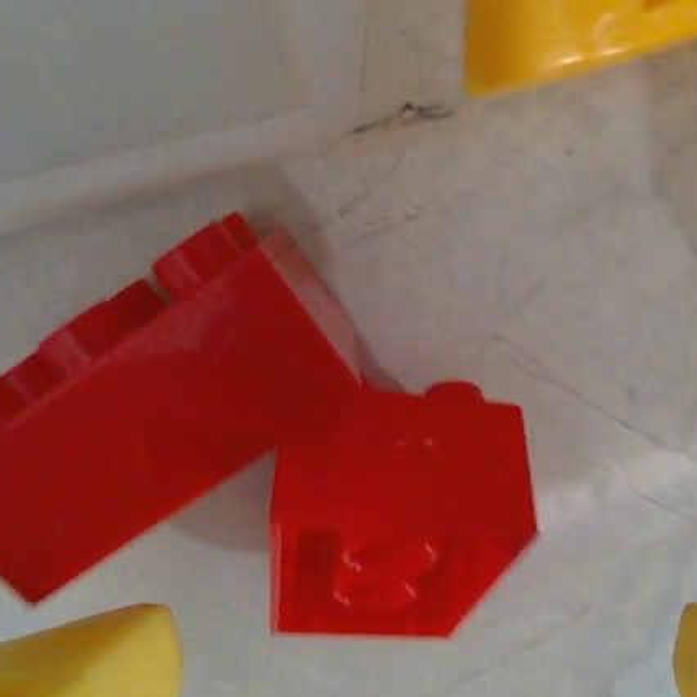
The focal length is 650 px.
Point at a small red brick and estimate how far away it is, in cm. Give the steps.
Location: (401, 524)
Opposite edges: (271, 512), (533, 508)
Apparent span = sqrt((533 - 271)**2 + (512 - 508)**2) = 262 px
Real span ~ 3.1 cm
Depth = focal length * real span / apparent span = 650 * 3.1 / 262 = 7.7 cm
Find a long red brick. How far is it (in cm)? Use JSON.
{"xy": [136, 427], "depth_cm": 7.0}
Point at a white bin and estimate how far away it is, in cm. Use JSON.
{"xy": [121, 98], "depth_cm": 5.3}
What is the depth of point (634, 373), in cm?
11.0
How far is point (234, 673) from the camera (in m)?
0.12
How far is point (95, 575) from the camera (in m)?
0.11
